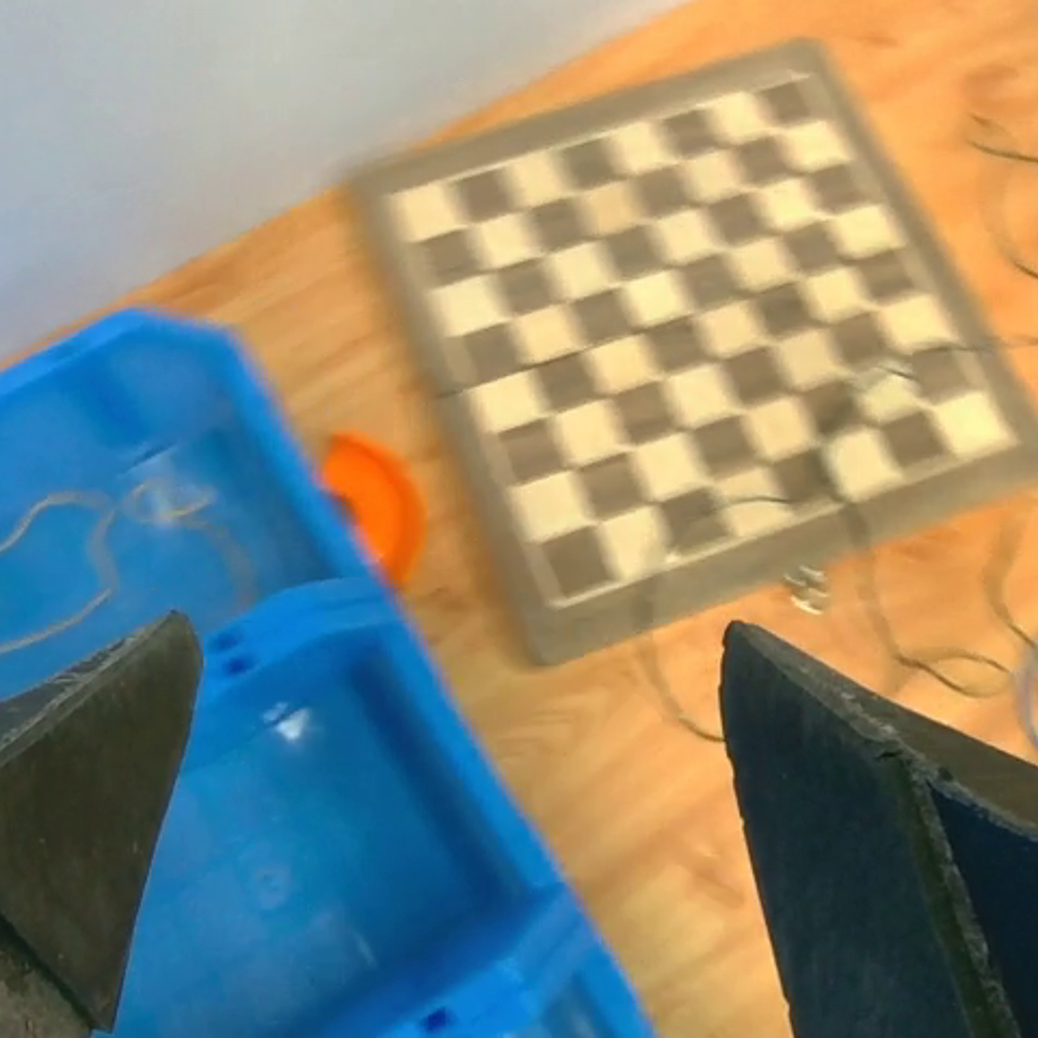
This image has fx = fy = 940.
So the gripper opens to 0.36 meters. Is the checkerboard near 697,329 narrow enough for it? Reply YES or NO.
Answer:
YES
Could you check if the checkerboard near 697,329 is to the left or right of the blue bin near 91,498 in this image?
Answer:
right
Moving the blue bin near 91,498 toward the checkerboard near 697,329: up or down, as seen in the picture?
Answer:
up
